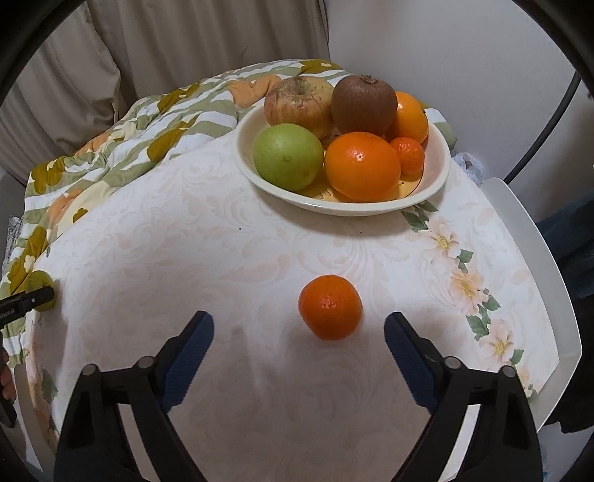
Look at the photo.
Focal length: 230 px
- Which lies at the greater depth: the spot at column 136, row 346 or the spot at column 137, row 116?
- The spot at column 137, row 116.
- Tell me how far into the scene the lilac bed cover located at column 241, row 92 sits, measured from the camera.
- Not visible.
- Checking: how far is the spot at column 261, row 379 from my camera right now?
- 12.6 centimetres.
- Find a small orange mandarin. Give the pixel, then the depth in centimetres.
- column 330, row 307, 11.3 centimetres
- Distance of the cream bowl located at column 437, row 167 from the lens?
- 15.8 centimetres.
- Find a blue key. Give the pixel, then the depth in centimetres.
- Not in view.
